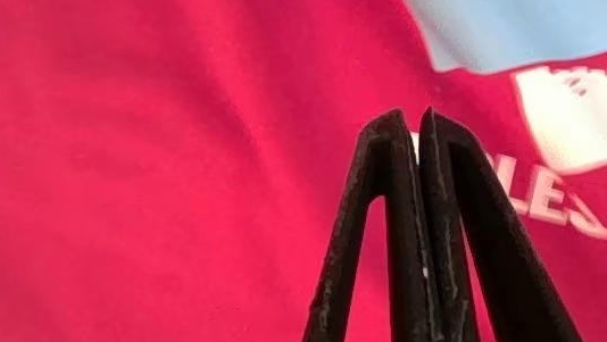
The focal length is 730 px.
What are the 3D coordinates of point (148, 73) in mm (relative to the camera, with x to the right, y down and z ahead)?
(-49, -31, 235)

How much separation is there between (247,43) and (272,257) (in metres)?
0.067

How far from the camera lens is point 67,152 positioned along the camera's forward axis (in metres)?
0.250

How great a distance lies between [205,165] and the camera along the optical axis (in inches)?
9.22

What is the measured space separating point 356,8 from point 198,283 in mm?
104

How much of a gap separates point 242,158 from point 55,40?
0.076 meters

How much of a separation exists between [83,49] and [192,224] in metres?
0.067

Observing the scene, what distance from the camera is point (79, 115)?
0.245 meters

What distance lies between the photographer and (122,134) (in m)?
0.242

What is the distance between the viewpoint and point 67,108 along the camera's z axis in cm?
24.6

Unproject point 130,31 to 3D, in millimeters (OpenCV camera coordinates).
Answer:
(-55, -45, 236)

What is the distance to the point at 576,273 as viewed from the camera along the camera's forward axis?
0.177 metres

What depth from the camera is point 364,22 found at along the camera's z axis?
20.7cm

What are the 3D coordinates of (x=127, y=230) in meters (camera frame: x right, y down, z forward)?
(-0.058, 0.019, 0.250)

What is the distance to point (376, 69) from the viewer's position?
20.8cm

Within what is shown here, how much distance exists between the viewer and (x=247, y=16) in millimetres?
215
